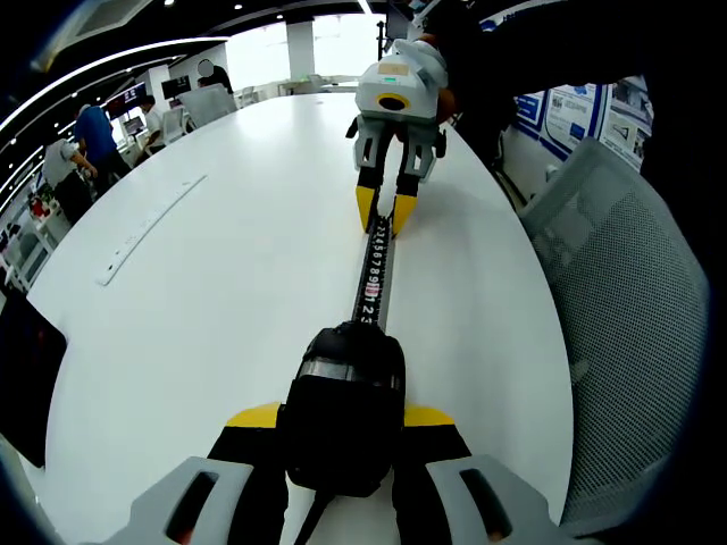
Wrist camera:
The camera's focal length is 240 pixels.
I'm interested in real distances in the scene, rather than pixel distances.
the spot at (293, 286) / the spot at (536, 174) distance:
2147 mm
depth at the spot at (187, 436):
125 mm
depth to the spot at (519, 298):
204 mm
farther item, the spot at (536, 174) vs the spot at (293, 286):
the spot at (536, 174)
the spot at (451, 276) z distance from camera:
221 mm
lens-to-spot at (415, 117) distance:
180 mm
